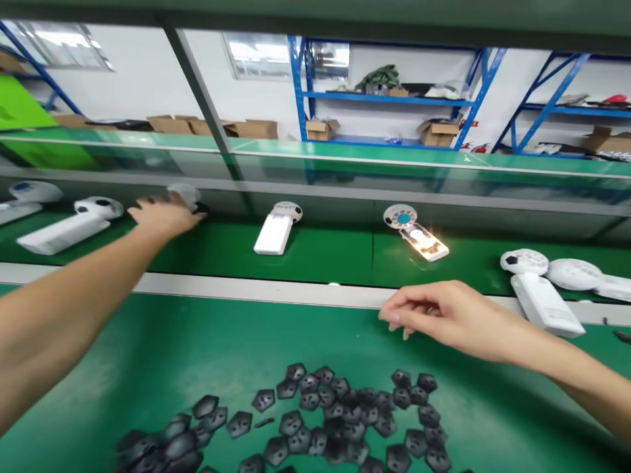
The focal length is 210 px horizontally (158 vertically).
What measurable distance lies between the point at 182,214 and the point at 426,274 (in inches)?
18.08

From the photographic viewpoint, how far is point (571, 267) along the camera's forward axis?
0.246 metres

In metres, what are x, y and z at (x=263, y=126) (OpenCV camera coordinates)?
(-0.626, -1.815, 2.680)

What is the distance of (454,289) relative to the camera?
17.1 centimetres

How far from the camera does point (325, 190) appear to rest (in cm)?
69.5

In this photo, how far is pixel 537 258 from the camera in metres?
0.264

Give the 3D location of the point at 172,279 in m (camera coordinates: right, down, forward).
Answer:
(-0.206, 0.084, 0.354)

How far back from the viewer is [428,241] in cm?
34.9

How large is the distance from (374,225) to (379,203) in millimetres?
125

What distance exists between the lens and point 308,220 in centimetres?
51.1

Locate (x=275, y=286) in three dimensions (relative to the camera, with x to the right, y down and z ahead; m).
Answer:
(-0.056, 0.097, 0.324)

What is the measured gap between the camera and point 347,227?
0.460 metres

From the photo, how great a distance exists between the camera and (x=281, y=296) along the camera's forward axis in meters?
0.307

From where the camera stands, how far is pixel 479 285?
31.9cm

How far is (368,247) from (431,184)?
278.7cm
